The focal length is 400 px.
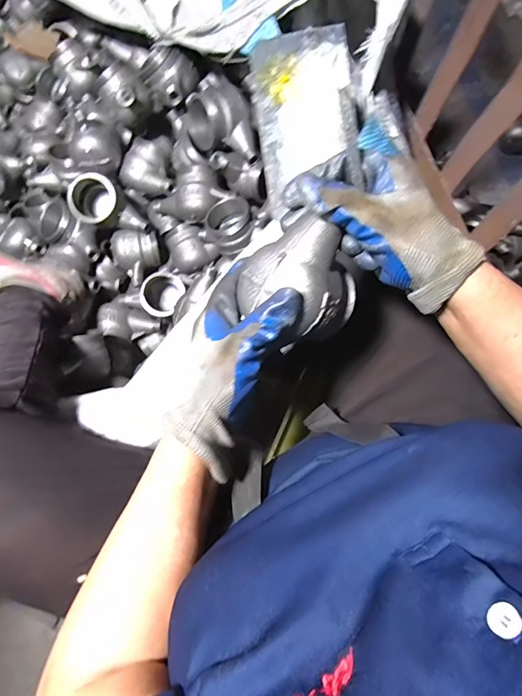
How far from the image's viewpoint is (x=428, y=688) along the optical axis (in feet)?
0.440

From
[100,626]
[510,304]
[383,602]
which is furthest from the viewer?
[510,304]

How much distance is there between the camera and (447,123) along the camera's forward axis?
1.051m

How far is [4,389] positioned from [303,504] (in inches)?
12.51

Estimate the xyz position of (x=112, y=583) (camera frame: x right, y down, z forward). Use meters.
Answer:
(-0.101, 0.161, 0.270)

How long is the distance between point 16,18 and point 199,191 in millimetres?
615

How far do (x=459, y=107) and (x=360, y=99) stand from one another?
28.10 inches

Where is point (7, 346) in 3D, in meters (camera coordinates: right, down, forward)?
(-0.282, -0.002, 0.440)

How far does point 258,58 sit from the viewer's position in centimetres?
50.4

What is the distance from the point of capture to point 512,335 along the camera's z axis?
28.6 cm

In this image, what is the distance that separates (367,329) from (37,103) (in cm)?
91.6

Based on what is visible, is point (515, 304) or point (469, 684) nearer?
point (469, 684)

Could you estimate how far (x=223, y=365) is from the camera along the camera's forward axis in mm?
281

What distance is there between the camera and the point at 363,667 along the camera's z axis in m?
0.142

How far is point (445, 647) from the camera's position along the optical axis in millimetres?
147

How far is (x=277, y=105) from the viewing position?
501mm

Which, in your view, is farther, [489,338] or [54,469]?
[54,469]

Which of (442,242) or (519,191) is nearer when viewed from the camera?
(442,242)

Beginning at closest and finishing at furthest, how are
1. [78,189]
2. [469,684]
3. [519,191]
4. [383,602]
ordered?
[469,684] → [383,602] → [519,191] → [78,189]

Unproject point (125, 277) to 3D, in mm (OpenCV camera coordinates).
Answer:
(-259, -135, 760)

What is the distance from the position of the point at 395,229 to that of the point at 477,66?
3.739 feet

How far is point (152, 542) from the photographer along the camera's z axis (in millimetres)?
276

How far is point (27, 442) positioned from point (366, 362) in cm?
38.1
